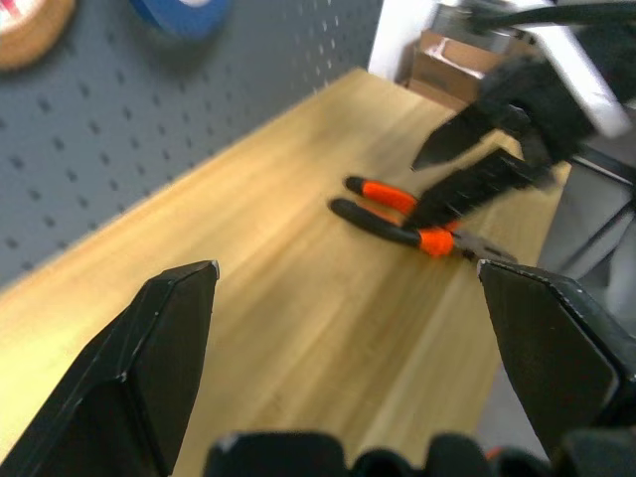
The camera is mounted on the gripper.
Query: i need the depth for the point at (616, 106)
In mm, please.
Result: I'd say 166 millimeters.
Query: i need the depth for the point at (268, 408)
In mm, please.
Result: I'd say 237 millimeters.
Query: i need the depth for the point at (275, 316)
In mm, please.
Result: I'd say 277 millimeters.
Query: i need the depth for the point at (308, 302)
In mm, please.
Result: I'd say 288 millimeters.
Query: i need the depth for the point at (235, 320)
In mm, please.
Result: I'd say 270 millimeters.
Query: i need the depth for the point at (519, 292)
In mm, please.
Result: I'd say 88 millimeters.
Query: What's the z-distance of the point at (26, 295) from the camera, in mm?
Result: I'd estimate 260 millimeters.
